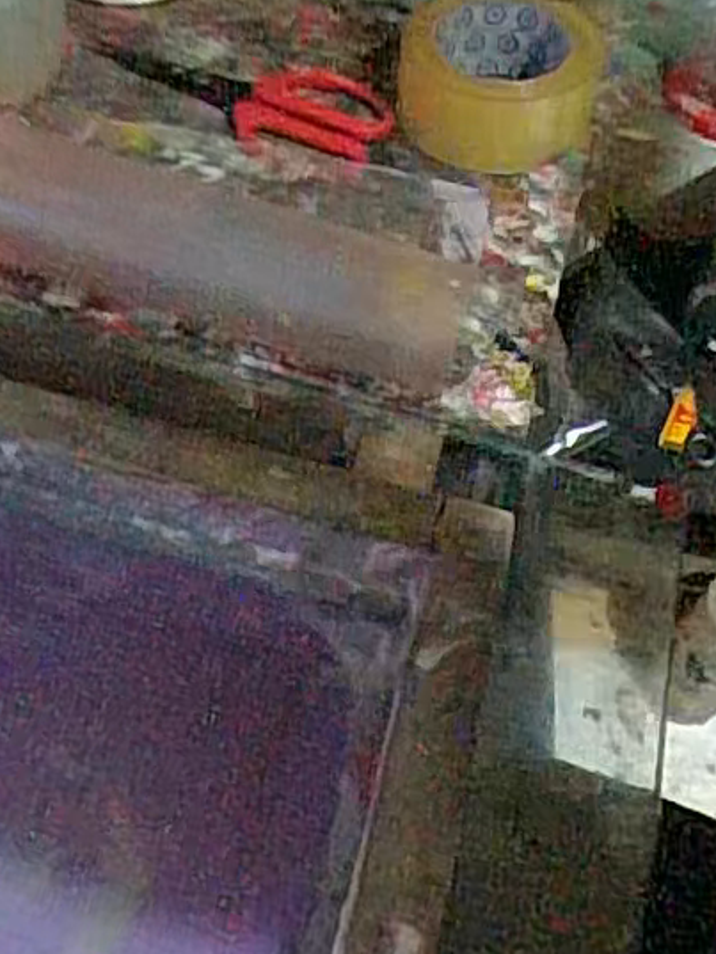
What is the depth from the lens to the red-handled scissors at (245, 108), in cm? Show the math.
Edges: (92, 48), (388, 106)
True span parallel to the image plane ≈ 18.4 cm
Span in pixels = sqrt((388 - 92)^2 + (106 - 48)^2) = 302 px
Focal length ≈ 1060 px
Distance = focal length * true span / span in pixels = 1060 * 18.4 / 302 = 64.6 cm
